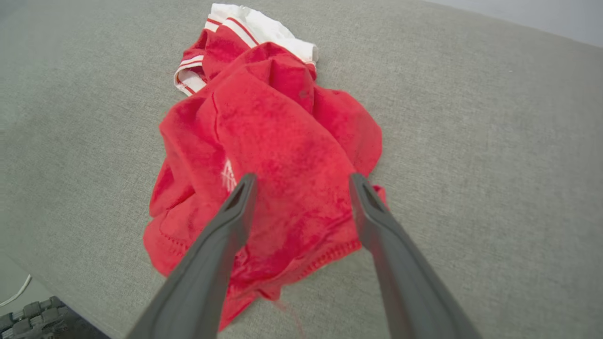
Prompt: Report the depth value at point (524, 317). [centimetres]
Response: 14.9 centimetres.

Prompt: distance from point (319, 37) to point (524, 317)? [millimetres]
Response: 313 millimetres.

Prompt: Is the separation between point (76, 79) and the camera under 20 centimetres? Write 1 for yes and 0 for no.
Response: 0

